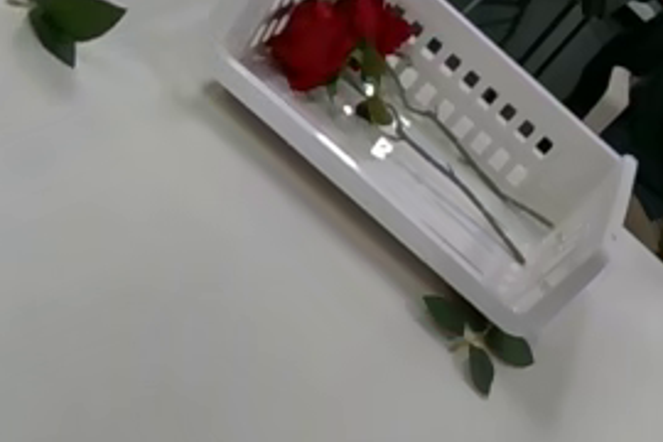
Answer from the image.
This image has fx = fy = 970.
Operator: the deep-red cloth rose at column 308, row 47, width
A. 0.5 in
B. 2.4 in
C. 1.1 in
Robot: B
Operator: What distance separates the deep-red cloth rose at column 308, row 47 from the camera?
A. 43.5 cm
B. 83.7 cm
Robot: B
